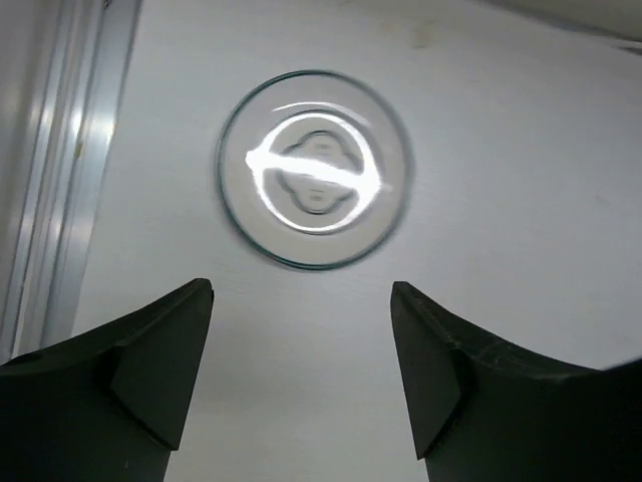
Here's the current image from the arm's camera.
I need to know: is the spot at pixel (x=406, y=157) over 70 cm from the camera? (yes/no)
No.
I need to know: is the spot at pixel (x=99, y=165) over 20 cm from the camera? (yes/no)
Yes.
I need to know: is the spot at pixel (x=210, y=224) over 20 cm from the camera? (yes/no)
Yes.
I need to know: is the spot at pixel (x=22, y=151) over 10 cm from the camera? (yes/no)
Yes.
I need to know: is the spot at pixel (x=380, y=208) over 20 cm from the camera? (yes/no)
Yes.
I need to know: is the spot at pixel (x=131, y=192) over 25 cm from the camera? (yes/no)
Yes.
